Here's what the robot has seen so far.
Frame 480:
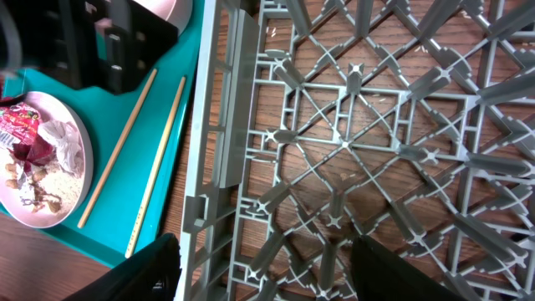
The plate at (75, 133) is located 0.359m from the end effector's fingertips.
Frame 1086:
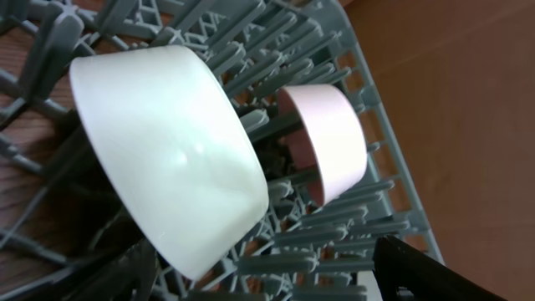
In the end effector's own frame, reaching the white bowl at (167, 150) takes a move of 0.032m to the left, 0.033m up and 0.009m forward.
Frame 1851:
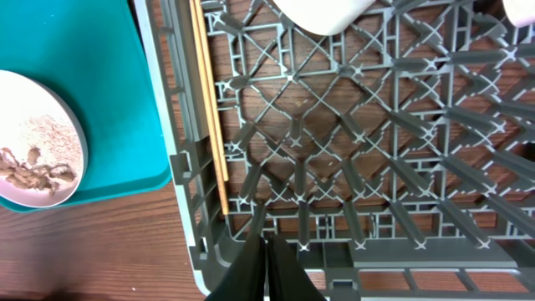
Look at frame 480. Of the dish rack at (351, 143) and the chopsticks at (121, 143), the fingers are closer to the dish rack.
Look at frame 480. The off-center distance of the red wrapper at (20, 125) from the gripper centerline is 0.334m to the left.
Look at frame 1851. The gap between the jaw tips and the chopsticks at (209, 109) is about 0.227m.
